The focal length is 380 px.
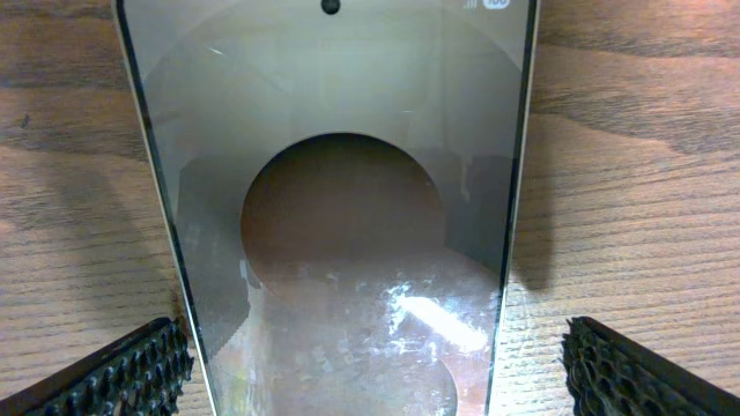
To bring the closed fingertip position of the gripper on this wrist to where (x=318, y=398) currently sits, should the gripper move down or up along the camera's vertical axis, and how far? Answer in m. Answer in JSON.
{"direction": "down", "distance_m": 0.018}

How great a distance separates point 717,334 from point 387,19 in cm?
13.9

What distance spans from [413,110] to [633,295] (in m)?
0.089

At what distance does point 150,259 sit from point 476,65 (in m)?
0.087

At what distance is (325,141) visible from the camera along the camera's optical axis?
0.075m

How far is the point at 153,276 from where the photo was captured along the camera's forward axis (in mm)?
93

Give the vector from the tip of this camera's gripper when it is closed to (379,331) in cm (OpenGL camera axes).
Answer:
(0.3, 0.3, 0.1)

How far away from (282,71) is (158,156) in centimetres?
3.0

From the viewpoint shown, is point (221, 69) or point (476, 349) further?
point (476, 349)

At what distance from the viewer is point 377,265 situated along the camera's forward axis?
0.087 m

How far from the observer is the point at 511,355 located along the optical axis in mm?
113

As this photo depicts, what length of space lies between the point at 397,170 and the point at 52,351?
10.3cm

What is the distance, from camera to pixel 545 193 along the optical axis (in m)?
0.095

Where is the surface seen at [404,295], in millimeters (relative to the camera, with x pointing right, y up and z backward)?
(8, -21, -91)

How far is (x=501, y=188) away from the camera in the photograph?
83mm

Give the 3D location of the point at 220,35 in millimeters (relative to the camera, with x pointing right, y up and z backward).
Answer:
(-28, 31, -67)

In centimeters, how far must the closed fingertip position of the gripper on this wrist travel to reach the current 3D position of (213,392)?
4.5

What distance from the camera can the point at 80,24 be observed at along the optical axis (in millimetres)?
73

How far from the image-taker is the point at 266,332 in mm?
92

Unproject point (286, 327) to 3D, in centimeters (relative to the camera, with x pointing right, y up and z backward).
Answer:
(-2.1, -2.9, -9.2)

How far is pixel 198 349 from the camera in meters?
0.094

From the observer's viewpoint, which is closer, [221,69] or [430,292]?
[221,69]

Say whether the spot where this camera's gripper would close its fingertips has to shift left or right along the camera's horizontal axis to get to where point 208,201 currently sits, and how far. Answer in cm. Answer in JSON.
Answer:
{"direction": "left", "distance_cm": 3.3}

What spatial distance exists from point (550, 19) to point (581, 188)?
0.137ft
